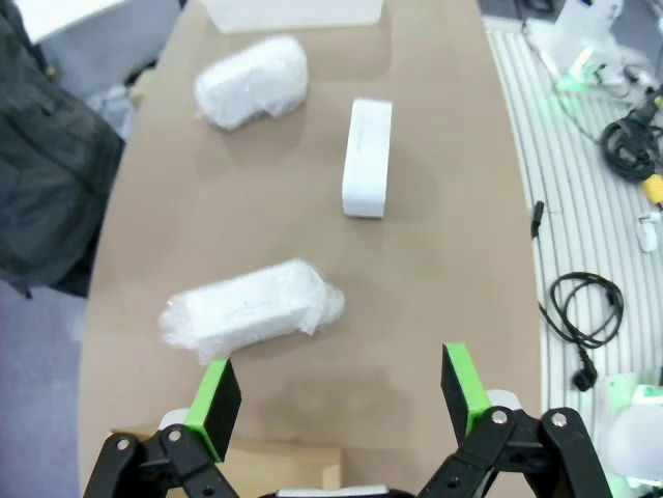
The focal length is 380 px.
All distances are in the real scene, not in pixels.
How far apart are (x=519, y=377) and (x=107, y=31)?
9.971ft

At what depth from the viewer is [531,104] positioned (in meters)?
0.656

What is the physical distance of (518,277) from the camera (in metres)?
0.422

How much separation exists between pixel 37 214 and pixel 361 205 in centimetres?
51.1

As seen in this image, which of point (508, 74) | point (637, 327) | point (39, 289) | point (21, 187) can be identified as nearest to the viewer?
point (21, 187)

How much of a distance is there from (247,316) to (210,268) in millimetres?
131

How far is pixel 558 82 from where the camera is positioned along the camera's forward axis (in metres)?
0.662

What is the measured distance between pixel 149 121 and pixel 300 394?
1.564 feet

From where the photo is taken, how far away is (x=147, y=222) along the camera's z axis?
48.1cm

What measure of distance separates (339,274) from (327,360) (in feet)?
0.329

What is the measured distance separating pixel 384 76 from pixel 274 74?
0.583 feet

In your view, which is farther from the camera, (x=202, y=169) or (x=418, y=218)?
(x=202, y=169)

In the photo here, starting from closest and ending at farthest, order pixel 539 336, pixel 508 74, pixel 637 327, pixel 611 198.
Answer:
pixel 539 336
pixel 637 327
pixel 611 198
pixel 508 74

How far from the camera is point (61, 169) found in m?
0.500

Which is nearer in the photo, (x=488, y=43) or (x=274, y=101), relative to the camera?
(x=274, y=101)

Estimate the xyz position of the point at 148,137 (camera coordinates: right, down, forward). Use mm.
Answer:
(-294, -185, 528)

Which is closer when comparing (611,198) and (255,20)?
(255,20)

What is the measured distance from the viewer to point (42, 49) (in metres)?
2.045

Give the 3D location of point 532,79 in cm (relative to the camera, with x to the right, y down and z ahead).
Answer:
(43.1, -37.9, 67.7)

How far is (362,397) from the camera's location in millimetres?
394

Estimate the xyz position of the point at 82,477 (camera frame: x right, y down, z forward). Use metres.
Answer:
(-0.353, 0.312, 0.374)

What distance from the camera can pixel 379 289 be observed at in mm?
430

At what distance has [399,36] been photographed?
554 millimetres
